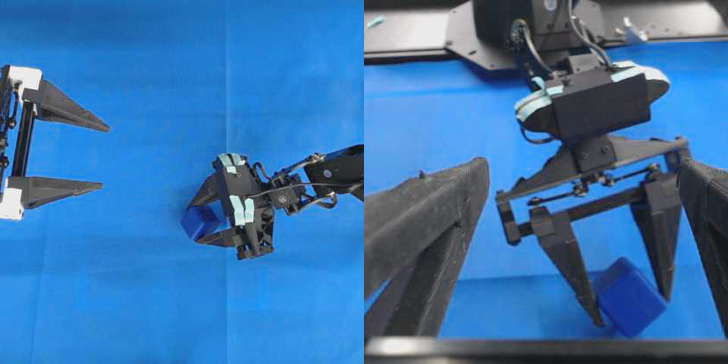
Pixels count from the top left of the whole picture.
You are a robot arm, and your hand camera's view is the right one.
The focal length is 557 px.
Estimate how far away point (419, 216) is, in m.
0.115
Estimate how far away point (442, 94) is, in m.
0.652
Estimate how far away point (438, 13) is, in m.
0.793
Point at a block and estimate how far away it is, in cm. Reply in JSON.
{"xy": [631, 296], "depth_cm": 40.6}
